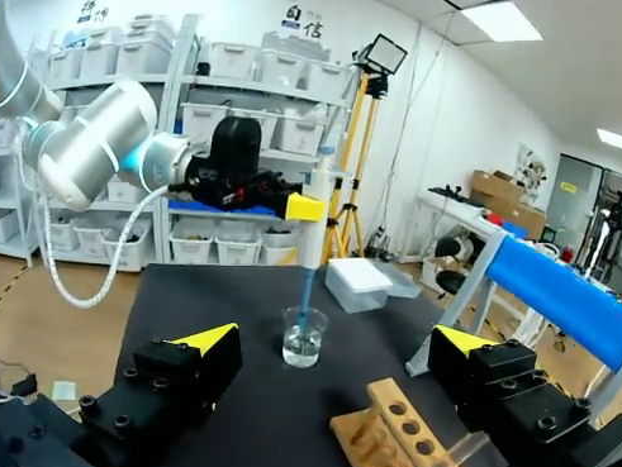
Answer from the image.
the point at <487, 65>/the point at <185, 118> farther from lens ... point at <487, 65>
the point at <416, 341> range from camera (m) ... 0.5
Distance (the point at <345, 36>, the point at <487, 65>) (m) ... 2.0
camera distance the point at <380, 257> minus the point at <305, 13> (m) ... 1.0
the point at <185, 118> to the point at <416, 341> dist (m) ... 1.6
the point at <381, 148> z-depth (m) ... 2.4
depth of the point at <345, 36> (m) ... 1.9
